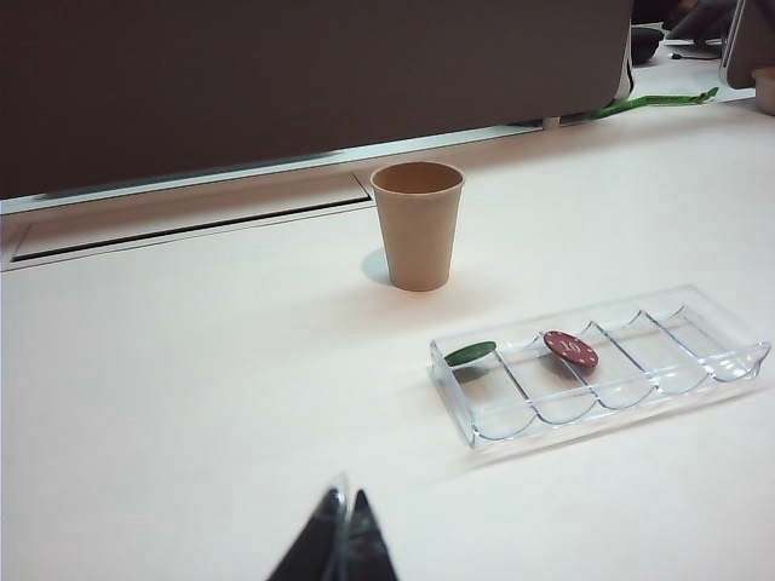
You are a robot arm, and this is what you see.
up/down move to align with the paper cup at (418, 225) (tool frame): 0.08 metres down
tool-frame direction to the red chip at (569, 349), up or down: Down
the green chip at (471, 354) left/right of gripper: Right
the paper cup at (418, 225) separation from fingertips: 0.33 metres
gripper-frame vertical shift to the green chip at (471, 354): 0.13 metres down
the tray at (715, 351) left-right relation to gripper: Right
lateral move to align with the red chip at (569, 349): 0.12 metres right
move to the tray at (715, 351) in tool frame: 0.22 metres right, 0.14 metres down and 0.25 metres forward
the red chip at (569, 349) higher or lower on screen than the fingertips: Higher
